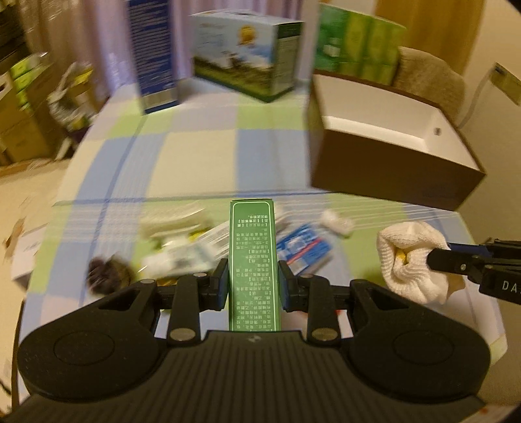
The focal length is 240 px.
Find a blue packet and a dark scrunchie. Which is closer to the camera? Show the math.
Blue packet: pixel (304, 247), depth ~ 29.1 cm
Dark scrunchie: pixel (107, 273), depth ~ 24.6 cm
Comparison: 24.6 < 29.1
Answer: dark scrunchie
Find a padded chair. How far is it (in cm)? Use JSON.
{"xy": [430, 81], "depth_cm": 60.7}
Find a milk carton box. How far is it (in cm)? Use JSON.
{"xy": [247, 55], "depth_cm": 48.7}
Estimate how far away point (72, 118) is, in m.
0.804
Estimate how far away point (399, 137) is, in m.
0.516
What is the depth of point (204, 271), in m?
0.266
